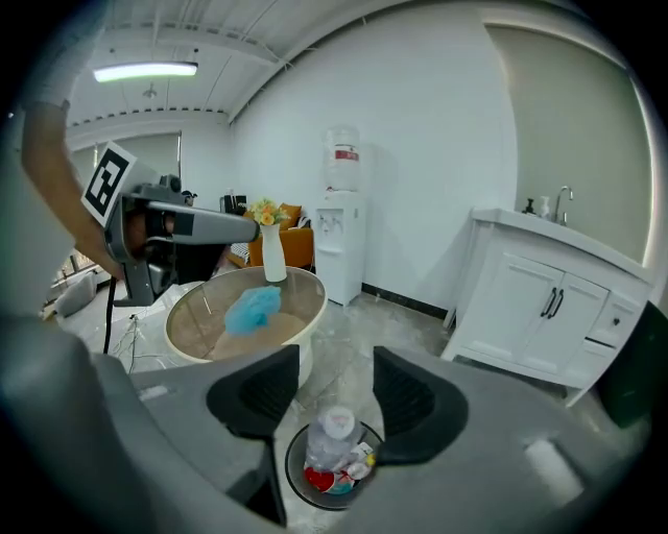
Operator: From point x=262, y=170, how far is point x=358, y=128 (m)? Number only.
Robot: 1.68
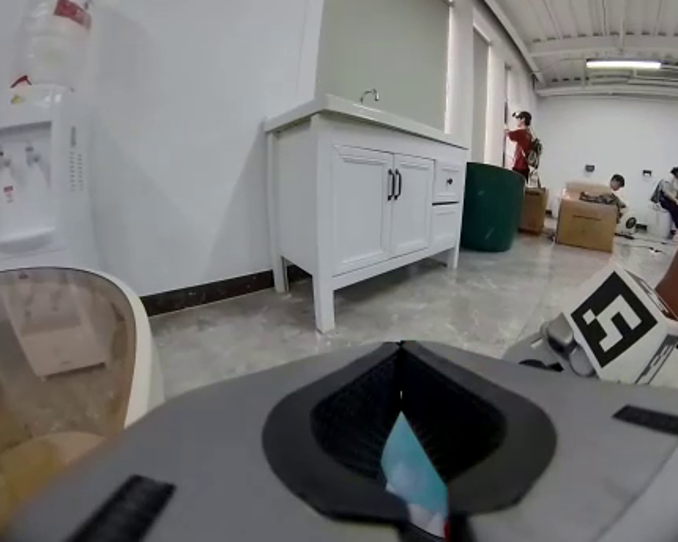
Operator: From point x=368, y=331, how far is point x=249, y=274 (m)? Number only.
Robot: 0.65
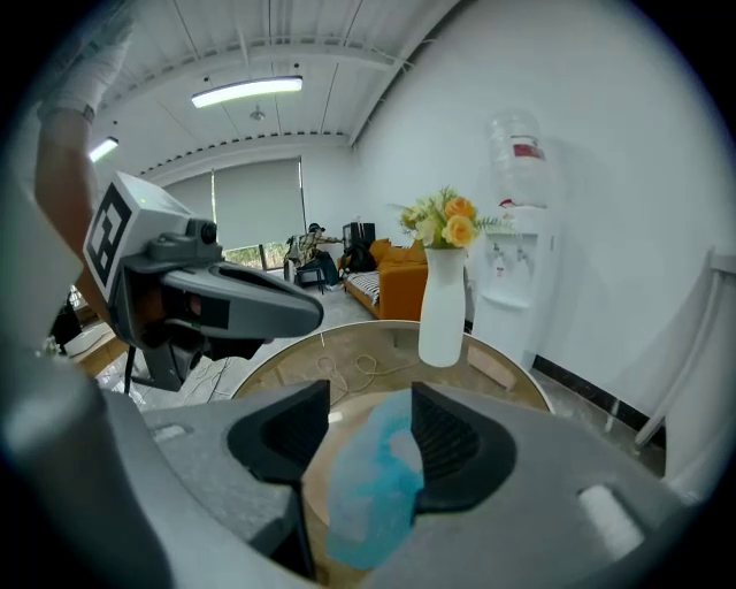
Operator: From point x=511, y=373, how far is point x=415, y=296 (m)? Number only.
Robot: 0.87
